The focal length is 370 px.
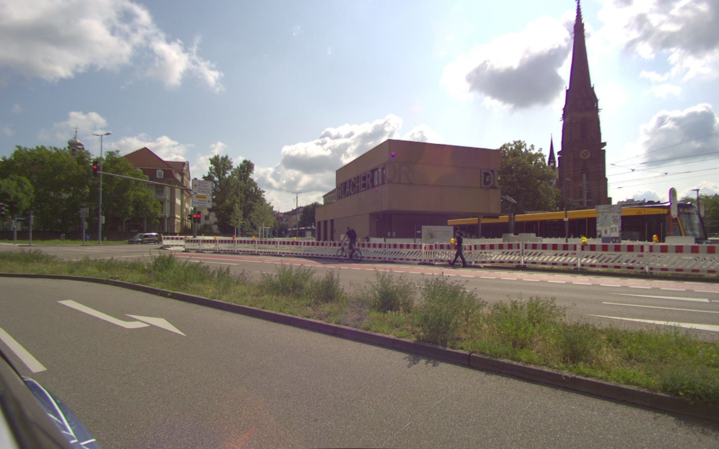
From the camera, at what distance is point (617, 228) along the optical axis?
18249mm

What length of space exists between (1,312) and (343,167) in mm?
28632

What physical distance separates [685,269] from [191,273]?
601 inches

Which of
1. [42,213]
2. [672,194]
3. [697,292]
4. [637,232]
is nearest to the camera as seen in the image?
[697,292]

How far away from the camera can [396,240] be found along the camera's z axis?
2624 centimetres

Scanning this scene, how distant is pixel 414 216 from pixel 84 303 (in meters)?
23.3

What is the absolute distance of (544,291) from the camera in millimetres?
9732

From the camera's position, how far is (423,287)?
35.1ft

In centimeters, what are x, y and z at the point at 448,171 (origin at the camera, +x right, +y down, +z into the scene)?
(668, -354, 2630)

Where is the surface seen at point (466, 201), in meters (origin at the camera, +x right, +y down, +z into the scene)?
(8.04, -1.55, 26.64)

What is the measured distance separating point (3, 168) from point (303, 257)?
3347 inches

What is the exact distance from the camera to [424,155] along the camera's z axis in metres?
25.7

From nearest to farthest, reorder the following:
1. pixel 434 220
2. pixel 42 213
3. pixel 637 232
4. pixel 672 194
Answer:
1. pixel 672 194
2. pixel 637 232
3. pixel 434 220
4. pixel 42 213

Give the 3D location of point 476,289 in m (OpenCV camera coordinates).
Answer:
(3.38, 1.79, 10.32)

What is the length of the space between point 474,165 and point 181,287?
22600mm

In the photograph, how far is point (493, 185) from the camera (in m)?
27.6

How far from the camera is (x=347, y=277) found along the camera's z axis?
1337cm

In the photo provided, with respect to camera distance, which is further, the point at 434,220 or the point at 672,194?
the point at 434,220

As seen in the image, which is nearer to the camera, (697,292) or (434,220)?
(697,292)

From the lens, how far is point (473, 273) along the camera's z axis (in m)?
14.3

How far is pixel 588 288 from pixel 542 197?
70390 millimetres

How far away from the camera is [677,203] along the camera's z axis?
1700 centimetres

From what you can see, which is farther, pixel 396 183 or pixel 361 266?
pixel 396 183
